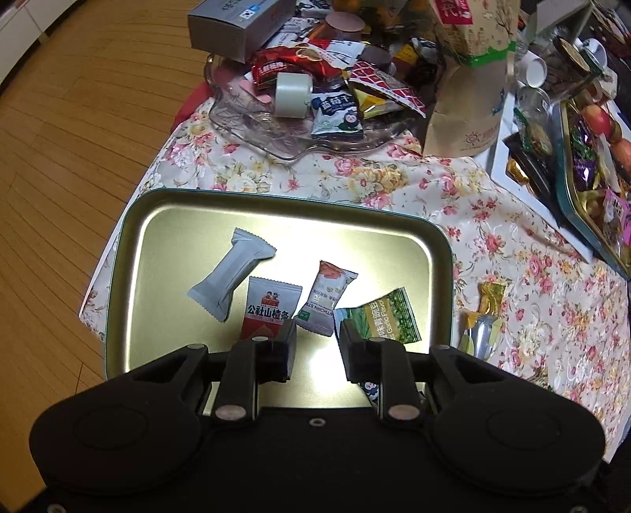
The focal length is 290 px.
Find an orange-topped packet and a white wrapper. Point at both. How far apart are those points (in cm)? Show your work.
Orange-topped packet: pixel (327, 296), depth ≈ 24.3 cm
White wrapper: pixel (233, 272), depth ≈ 22.8 cm
Difference across the image ≈ 7.9 cm
Depth difference = 24.3 - 22.8 = 1.5 cm
Distance = √(difference across the image² + depth difference²) = √(7.9² + 1.5²) = 8.0 cm
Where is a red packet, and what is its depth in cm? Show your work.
Position in the image: (268, 314)
Edge pixels: (245, 307), (292, 314)
Size in the image = √((292 - 245)² + (314 - 307)²) = 48 px
True size ≈ 4.0 cm
Distance from the camera = focal length × true size / size in the image = 290 × 4.0 / 48 = 24.2 cm
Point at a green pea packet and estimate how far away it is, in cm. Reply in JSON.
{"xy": [381, 316], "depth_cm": 24.6}
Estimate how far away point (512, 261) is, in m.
0.29
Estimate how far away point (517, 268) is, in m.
0.28
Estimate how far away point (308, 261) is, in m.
0.26
